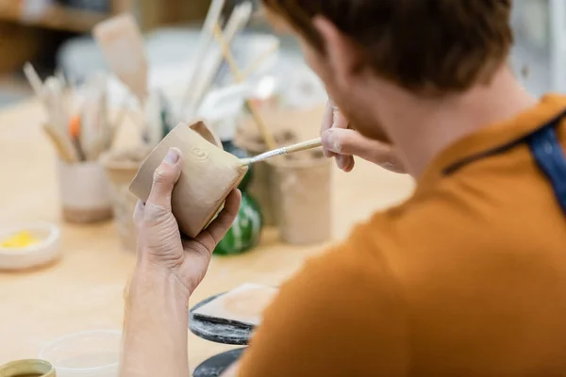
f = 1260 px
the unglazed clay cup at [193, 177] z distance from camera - 125.6 centimeters.
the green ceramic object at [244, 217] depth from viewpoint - 155.7 centimeters.
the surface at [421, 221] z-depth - 100.0 centimeters.
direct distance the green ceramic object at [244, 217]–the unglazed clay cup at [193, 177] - 30.8 centimeters.
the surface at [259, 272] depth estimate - 150.7 centimeters.
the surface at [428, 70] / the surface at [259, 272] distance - 55.5 centimeters.
